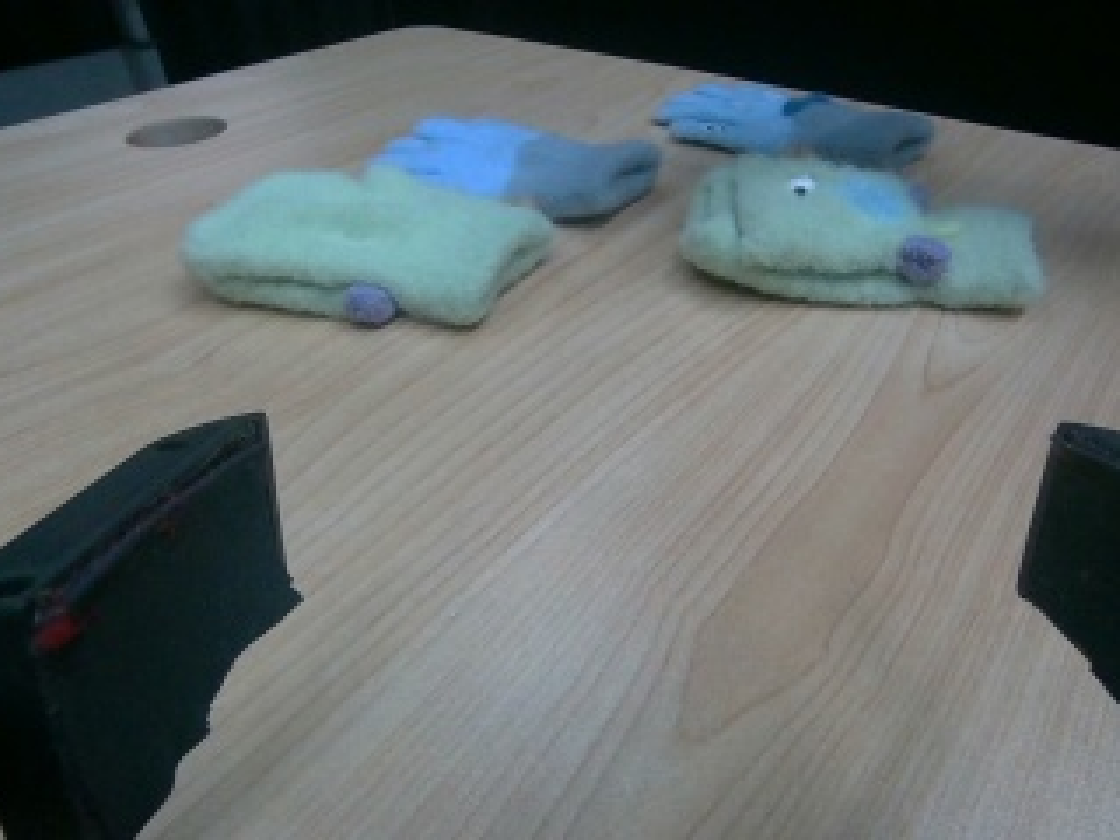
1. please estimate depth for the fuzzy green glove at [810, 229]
Around 24.1cm
